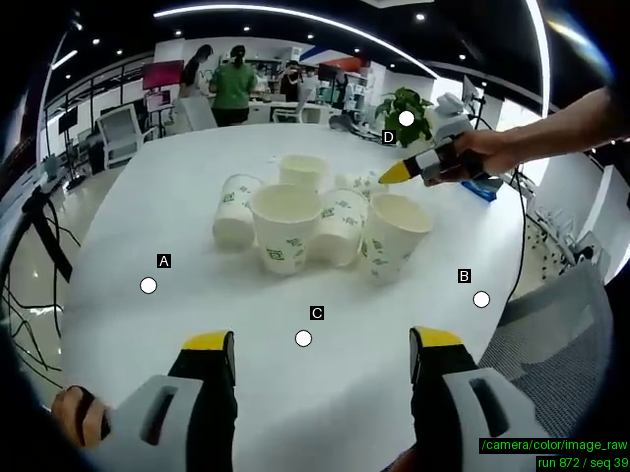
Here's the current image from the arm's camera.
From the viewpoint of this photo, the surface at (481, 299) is 23.3 centimetres away.
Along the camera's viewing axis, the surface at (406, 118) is 67.6 centimetres out.
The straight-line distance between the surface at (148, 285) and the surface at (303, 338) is 19.3 centimetres.
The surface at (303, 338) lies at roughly 17.6 centimetres from the camera.
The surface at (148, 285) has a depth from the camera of 17.7 centimetres.
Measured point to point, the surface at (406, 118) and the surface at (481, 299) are 71.9 centimetres apart.
